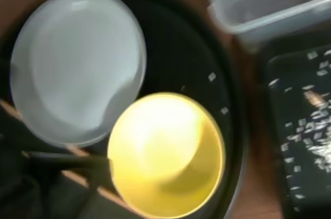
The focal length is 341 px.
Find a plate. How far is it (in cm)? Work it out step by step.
Pixel: (78, 62)
Edges: (29, 129), (123, 3)
Span in pixels = sqrt((123 - 29)**2 + (129 - 3)**2) = 157 px
True span ~ 19.1 cm
Depth = focal length * true span / span in pixels = 341 * 19.1 / 157 = 41.5 cm
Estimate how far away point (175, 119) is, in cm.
36.0
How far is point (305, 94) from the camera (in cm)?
34.5
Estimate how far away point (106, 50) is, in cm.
41.5
